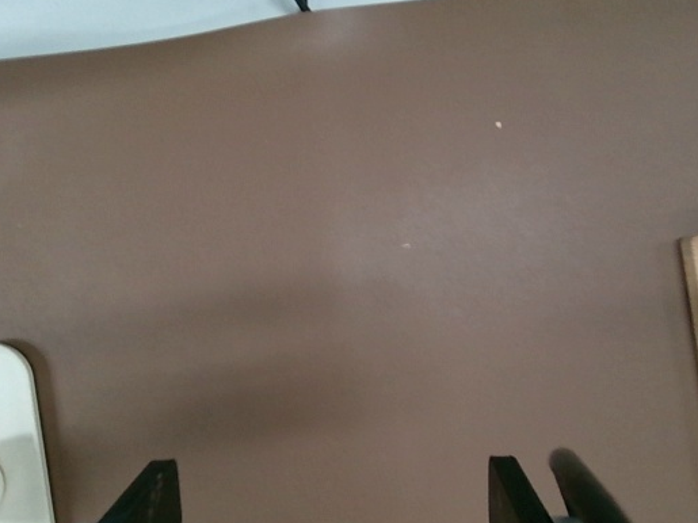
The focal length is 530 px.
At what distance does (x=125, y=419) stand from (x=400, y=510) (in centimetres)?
23.9

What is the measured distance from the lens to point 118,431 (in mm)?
434

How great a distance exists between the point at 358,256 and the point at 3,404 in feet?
1.030

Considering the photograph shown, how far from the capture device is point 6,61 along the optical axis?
445 mm

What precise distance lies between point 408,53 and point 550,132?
5.32 inches

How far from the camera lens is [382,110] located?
0.436 meters

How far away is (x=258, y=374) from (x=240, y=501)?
0.107 meters

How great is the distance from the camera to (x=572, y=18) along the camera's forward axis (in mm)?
434

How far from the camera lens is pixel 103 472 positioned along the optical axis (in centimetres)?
43.3

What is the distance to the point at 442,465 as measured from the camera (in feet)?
1.399

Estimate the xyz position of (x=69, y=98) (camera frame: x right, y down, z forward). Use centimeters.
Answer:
(-23.1, -13.5, 44.3)

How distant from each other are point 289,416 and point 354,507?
9.3cm

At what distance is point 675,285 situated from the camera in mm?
426

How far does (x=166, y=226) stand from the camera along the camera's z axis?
438 mm

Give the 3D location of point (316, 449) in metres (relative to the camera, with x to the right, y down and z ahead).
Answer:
(-0.027, 0.155, 0.429)

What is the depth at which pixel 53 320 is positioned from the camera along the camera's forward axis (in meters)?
0.438

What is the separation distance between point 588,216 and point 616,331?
0.099m

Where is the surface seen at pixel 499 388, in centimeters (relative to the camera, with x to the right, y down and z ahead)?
(12.5, 10.5, 42.7)
